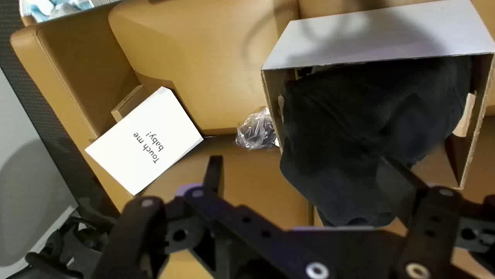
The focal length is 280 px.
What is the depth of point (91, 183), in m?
2.110
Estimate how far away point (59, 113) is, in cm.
80.4
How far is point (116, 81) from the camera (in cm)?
90.1
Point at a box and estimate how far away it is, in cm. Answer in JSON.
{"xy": [371, 36], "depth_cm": 55.9}
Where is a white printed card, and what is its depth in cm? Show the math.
Location: (145, 140)
Edge pixels: (108, 173), (186, 109)
Apparent size = sqrt((186 - 108)**2 + (173 - 109)**2) = 101 px
Real size ~ 31.2 cm
Distance from the camera = focal length * real size / apparent size = 280 * 31.2 / 101 = 86.5 cm
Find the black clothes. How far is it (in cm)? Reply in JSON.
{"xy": [340, 132], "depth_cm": 53.6}
